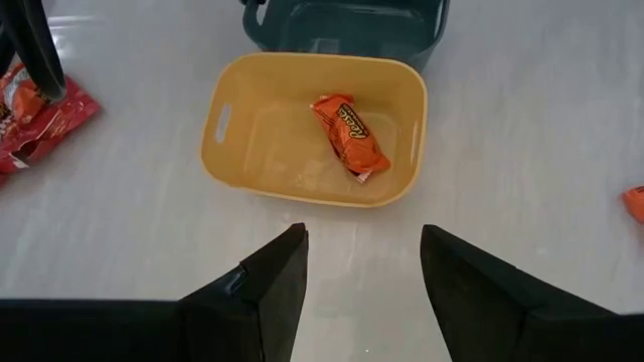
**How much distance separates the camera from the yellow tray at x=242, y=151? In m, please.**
0.276 meters

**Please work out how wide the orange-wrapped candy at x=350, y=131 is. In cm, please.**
3.2 centimeters

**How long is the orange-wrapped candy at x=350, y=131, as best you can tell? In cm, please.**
7.3 centimeters

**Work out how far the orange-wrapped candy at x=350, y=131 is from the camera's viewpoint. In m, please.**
0.254 meters

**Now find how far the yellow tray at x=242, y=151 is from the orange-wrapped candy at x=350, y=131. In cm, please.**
9.4 centimeters

